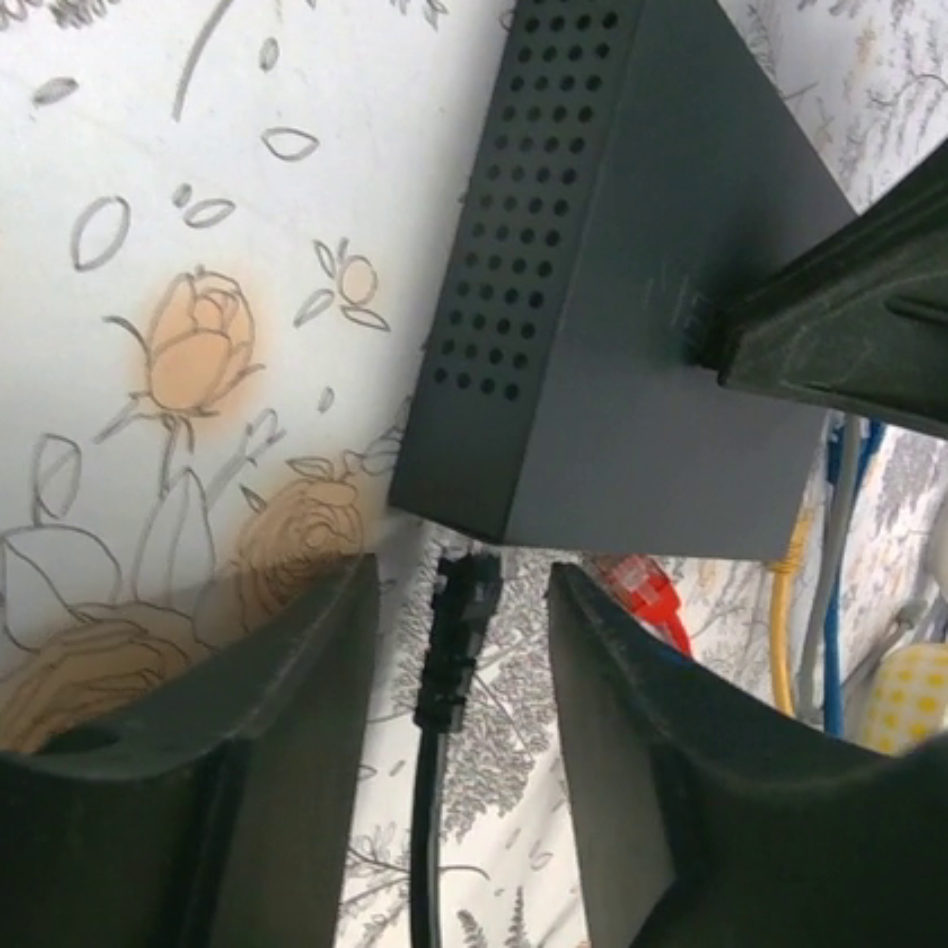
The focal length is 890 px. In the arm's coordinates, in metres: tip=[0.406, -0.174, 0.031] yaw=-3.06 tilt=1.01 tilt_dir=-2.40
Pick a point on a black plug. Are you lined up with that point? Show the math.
Black plug: pixel (466, 610)
Where the gripper would land, going straight down: (452, 576)
Error right in the image ~ 0.002 m
Error up in the image ~ -0.006 m
Image right, in the arm's axes = (cos(yaw), sin(yaw)) = (cos(-3.06), sin(-3.06)) = (-0.997, -0.082)
Image up, in the arm's axes = (-sin(yaw), cos(yaw)) = (0.082, -0.997)
Move = error right * image right + error up * image up = 0.002 * (-0.997, -0.082) + (-0.006) * (0.082, -0.997) = (-0.002, 0.006) m
New position = tip + move = (0.406, -0.174) + (-0.002, 0.006) = (0.404, -0.168) m
Distance to move = sqrt((-0.002)**2 + 0.006**2) = 0.006 m
Lined up (within 0.02 m)? 0.006 < 0.02, so yes
